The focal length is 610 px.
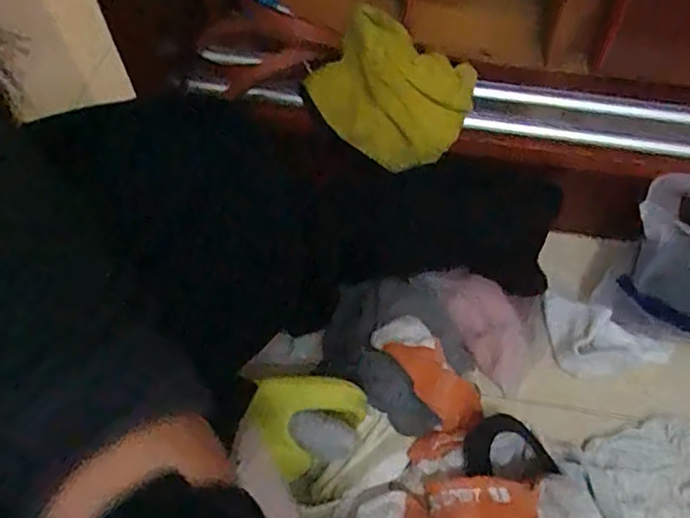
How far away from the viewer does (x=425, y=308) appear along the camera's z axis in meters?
0.53

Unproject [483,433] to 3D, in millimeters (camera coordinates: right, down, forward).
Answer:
(111, 140, 483)

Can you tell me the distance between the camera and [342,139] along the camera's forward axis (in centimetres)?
55.0

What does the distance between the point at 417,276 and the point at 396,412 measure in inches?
5.00

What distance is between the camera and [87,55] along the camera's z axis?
51.0cm

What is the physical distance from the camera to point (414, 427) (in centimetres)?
47.2

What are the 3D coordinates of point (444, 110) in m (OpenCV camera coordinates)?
(0.085, -0.126, 0.515)

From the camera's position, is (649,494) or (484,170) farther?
(484,170)

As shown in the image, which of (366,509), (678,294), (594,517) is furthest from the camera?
(678,294)

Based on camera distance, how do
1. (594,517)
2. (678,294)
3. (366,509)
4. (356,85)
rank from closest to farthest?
(594,517) → (366,509) → (678,294) → (356,85)

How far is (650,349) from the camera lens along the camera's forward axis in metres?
0.52

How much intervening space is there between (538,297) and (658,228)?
0.12 m

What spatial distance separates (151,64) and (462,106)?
27.3 centimetres

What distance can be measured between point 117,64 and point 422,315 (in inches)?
13.27

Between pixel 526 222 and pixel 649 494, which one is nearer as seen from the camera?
pixel 649 494

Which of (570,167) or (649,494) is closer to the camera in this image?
(649,494)

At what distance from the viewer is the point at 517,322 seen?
0.53 meters

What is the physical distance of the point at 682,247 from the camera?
1.507ft

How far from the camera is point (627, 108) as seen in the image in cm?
53.3

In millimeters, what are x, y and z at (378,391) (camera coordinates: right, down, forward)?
(27, 104, 476)

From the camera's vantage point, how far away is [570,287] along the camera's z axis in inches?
21.89

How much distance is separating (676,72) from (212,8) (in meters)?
0.43

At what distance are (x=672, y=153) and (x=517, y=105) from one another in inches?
5.42
